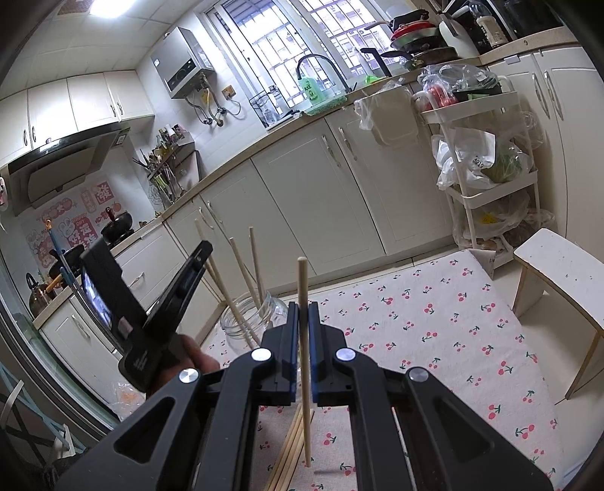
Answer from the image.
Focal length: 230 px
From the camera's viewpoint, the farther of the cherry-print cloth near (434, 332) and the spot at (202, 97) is the spot at (202, 97).
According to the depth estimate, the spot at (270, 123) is 1.368 m from the camera.
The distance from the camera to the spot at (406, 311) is 0.275 m.
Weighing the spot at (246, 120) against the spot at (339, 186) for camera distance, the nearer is the spot at (339, 186).
